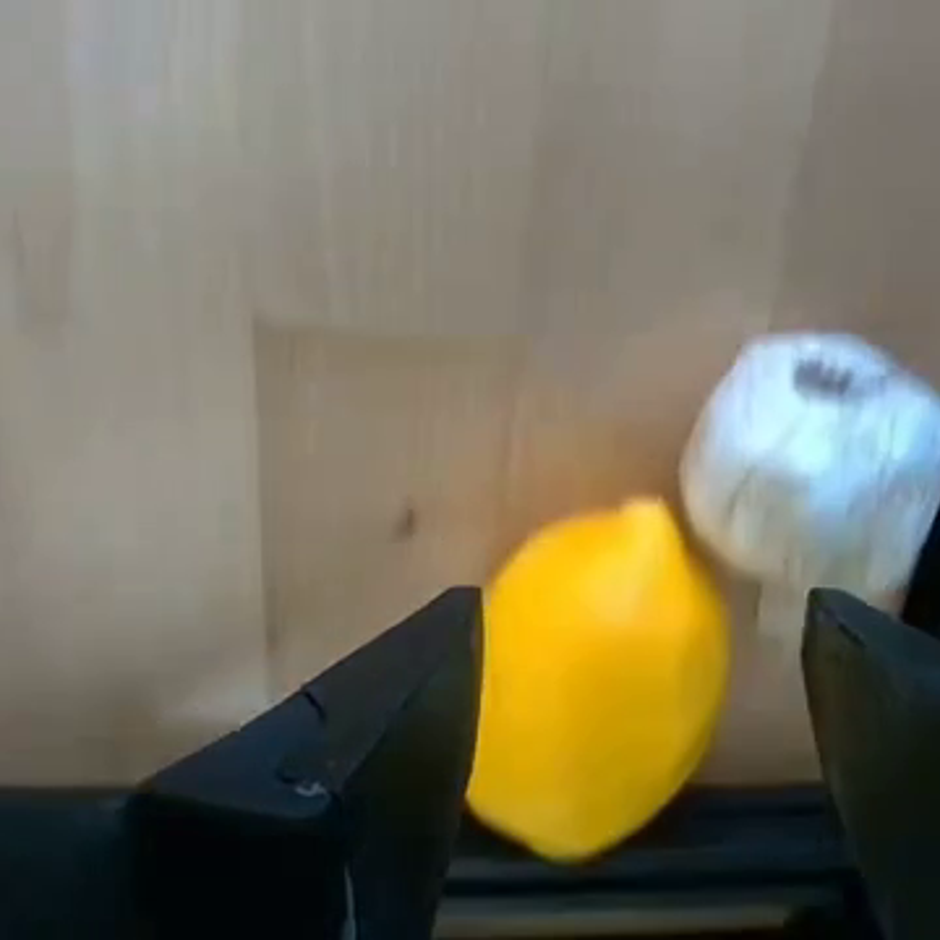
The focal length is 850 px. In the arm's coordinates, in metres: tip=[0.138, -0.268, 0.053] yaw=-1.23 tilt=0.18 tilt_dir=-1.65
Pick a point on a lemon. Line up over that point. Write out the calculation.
Lemon: pixel (601, 682)
Spot straight below the gripper: (539, 441)
Error right in the image ~ 0.005 m
Error up in the image ~ -0.033 m
Image right, in the arm's axes = (cos(yaw), sin(yaw)) = (cos(-1.23), sin(-1.23)) = (0.334, -0.942)
Image up, in the arm's axes = (-sin(yaw), cos(yaw)) = (0.942, 0.334)
Move = error right * image right + error up * image up = 0.005 * (0.334, -0.942) + (-0.033) * (0.942, 0.334) = (-0.029, -0.016) m
Goal = tip + move = (0.138, -0.268) + (-0.029, -0.016) = (0.109, -0.284) m
Distance to move = sqrt((-0.029)**2 + (-0.016)**2) = 0.033 m
Lined up before the move (within 0.02 m)? 0.033 >= 0.02, so no
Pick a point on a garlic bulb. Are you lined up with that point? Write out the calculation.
Garlic bulb: pixel (818, 484)
Spot straight below the gripper: (539, 441)
Error right in the image ~ 0.041 m
Error up in the image ~ 0.004 m
Image right, in the arm's axes = (cos(yaw), sin(yaw)) = (cos(-1.23), sin(-1.23)) = (0.334, -0.942)
Image up, in the arm's axes = (-sin(yaw), cos(yaw)) = (0.942, 0.334)
Move = error right * image right + error up * image up = 0.041 * (0.334, -0.942) + 0.004 * (0.942, 0.334) = (0.017, -0.037) m
Goal = tip + move = (0.138, -0.268) + (0.017, -0.037) = (0.155, -0.305) m
Distance to move = sqrt(0.017**2 + (-0.037)**2) = 0.041 m
Lined up (within 0.02 m)? 0.041 >= 0.02, so no
